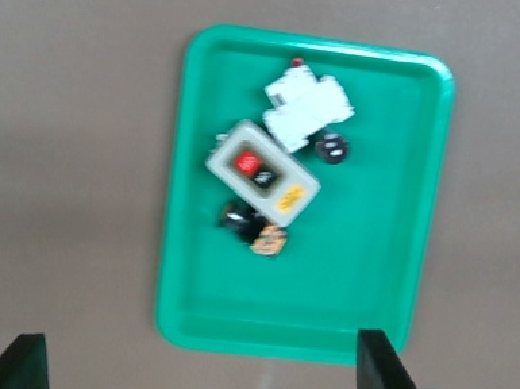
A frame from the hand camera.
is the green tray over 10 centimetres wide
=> yes
